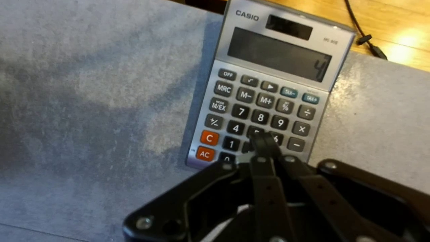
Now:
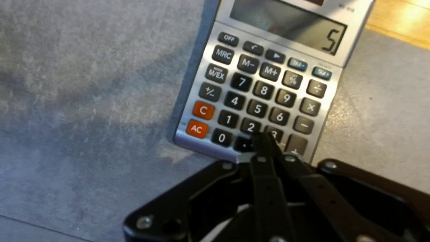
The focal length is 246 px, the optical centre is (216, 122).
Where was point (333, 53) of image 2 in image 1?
[320, 80]
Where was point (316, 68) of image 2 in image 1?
[305, 95]
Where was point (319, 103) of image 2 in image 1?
[308, 125]
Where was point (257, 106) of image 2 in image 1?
[255, 131]
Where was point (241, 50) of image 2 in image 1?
[239, 83]
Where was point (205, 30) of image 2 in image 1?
[206, 63]
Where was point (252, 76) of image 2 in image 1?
[250, 105]
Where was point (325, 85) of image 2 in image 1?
[313, 109]
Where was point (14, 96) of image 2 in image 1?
[46, 135]
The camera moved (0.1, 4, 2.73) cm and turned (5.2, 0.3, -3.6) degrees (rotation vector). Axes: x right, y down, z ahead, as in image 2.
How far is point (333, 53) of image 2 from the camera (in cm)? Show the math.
In image 1: (320, 80)
Lens distortion: small
Without the rotation = (320, 80) rotated by (-5.2, -0.3, 3.6) degrees = (319, 109)
Shift in y = 109 − 53 = 56 px
Pixels from centre = 109 − 122 = -13 px
Depth = (focal length × move down − pixels from centre × move ahead) ÷ shift = (246 × 4 − (-13) × 2.73) ÷ 56 = (984 − (-35.49)) ÷ 56 = 1019.49 ÷ 56 = 18.2 cm
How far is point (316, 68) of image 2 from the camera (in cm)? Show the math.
In image 1: (305, 95)
Lens distortion: small
Without the rotation = (305, 95) rotated by (-5.2, -0.3, 3.6) degrees = (304, 123)
Shift in y = 123 − 68 = 55 px
Pixels from centre = 123 − 122 = 1 px
Depth = (focal length × move down − pixels from centre × move ahead) ÷ shift = (246 × 4 − 1 × 2.73) ÷ 55 = (984 − 2.73) ÷ 55 = 981.27 ÷ 55 = 17.8 cm
